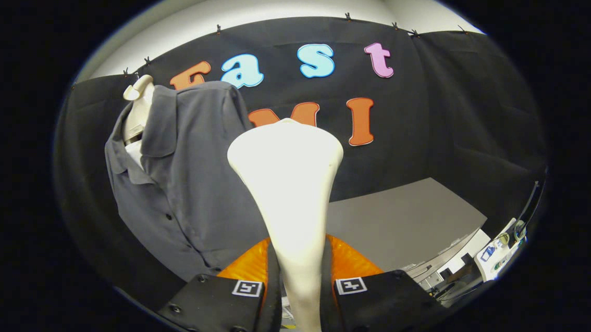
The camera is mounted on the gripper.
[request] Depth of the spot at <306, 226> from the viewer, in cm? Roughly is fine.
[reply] 11 centimeters.
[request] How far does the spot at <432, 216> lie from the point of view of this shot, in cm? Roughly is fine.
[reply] 33 centimeters.
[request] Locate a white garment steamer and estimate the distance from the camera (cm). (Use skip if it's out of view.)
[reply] <289, 182>, 11 centimeters
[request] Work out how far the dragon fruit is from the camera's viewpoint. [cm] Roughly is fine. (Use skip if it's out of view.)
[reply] skip
